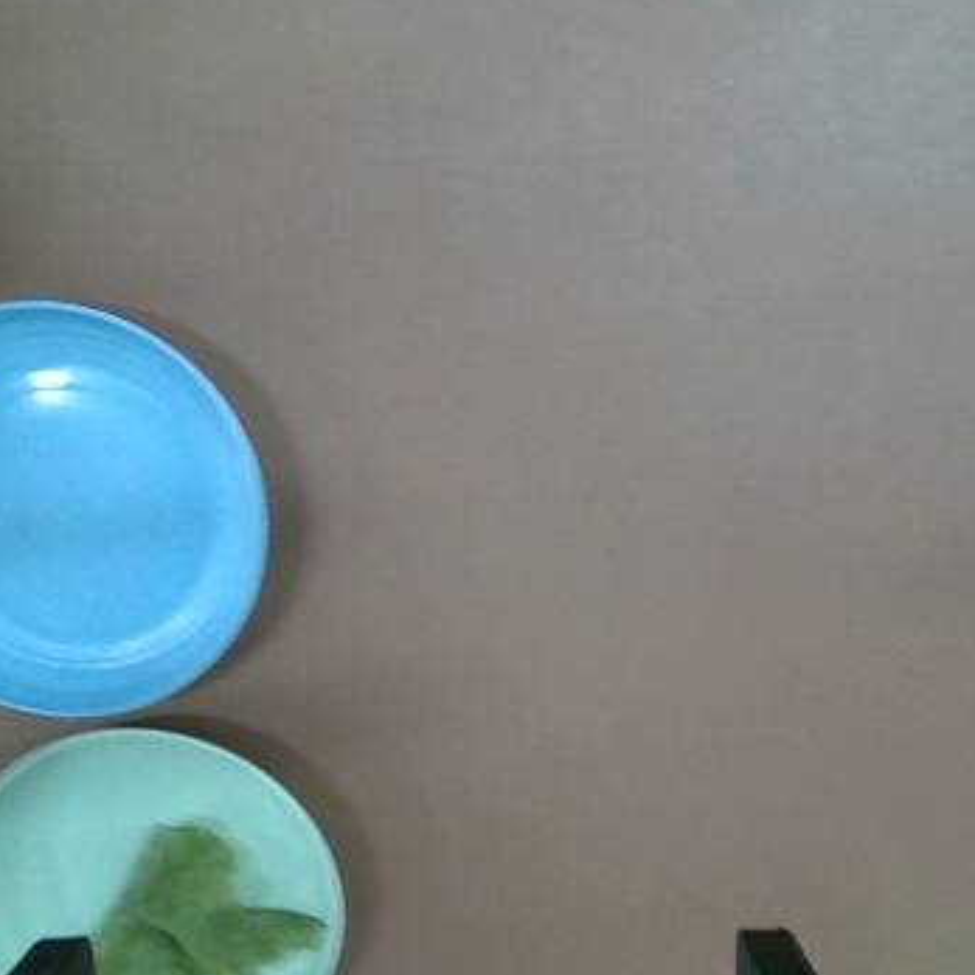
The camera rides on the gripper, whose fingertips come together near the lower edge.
From the camera, how far is the lettuce at pixel column 184, row 923? Round it.
Answer:
55 cm.
Please report the left/right offset of the lettuce at pixel column 184, row 923 from the gripper. Round it.
Answer:
14 cm to the left.
